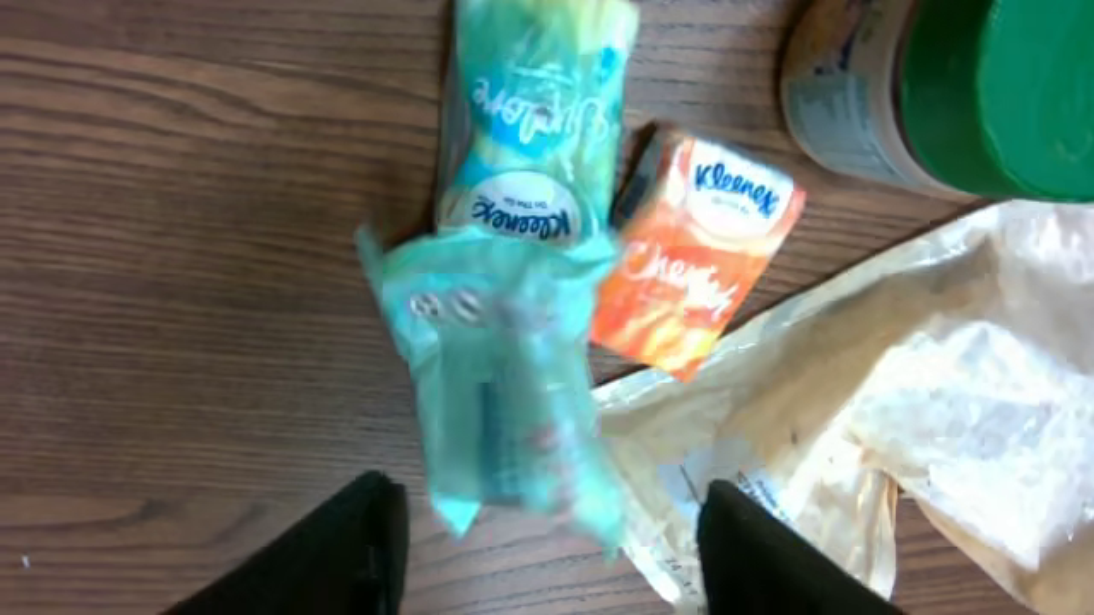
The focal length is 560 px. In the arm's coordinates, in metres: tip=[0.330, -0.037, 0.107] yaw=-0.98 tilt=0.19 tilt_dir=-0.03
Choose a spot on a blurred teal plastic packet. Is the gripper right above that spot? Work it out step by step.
Blurred teal plastic packet: at (496, 385)
Where the gripper would land: (522, 370)
Offset right in the picture ≈ -0.007 m
Offset up in the picture ≈ -0.005 m
Picture right, in the arm's axes = (cos(yaw), sin(yaw)) = (cos(-0.98), sin(-0.98)) = (0.557, -0.830)
Picture up, in the arm's axes = (-sin(yaw), cos(yaw)) = (0.830, 0.557)
Move = offset right × picture right + offset up × picture up = -0.007 × (0.557, -0.830) + (-0.005) × (0.830, 0.557) = (-0.008, 0.003) m
Target = tip + move = (0.330, -0.037) + (-0.008, 0.003) = (0.322, -0.034) m
Distance to move = √((-0.008)² + 0.003²) = 0.009 m
Lined up (within 0.02 m)? 0.009 < 0.02, so yes
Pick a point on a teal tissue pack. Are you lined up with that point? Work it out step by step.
Teal tissue pack: at (532, 118)
Where the gripper would land: (522, 370)
Offset right in the picture ≈ 0.004 m
Offset up in the picture ≈ 0.066 m
Picture right, in the arm's axes = (cos(yaw), sin(yaw)) = (cos(-0.98), sin(-0.98)) = (0.557, -0.830)
Picture up, in the arm's axes = (-sin(yaw), cos(yaw)) = (0.830, 0.557)
Move = offset right × picture right + offset up × picture up = 0.004 × (0.557, -0.830) + 0.066 × (0.830, 0.557) = (0.057, 0.033) m
Target = tip + move = (0.330, -0.037) + (0.057, 0.033) = (0.387, -0.004) m
Distance to move = √(0.057² + 0.033²) = 0.066 m
Lined up (within 0.02 m)? 0.066 ≥ 0.02, so no
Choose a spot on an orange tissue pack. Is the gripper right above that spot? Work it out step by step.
Orange tissue pack: at (694, 257)
Where the gripper would land: (522, 370)
Offset right in the picture ≈ 0.055 m
Offset up in the picture ≈ 0.025 m
Picture right, in the arm's axes = (cos(yaw), sin(yaw)) = (cos(-0.98), sin(-0.98)) = (0.557, -0.830)
Picture up, in the arm's axes = (-sin(yaw), cos(yaw)) = (0.830, 0.557)
Move = offset right × picture right + offset up × picture up = 0.055 × (0.557, -0.830) + 0.025 × (0.830, 0.557) = (0.051, -0.032) m
Target = tip + move = (0.330, -0.037) + (0.051, -0.032) = (0.381, -0.069) m
Distance to move = √(0.051² + (-0.032)²) = 0.060 m
Lined up (within 0.02 m)? 0.060 ≥ 0.02, so no
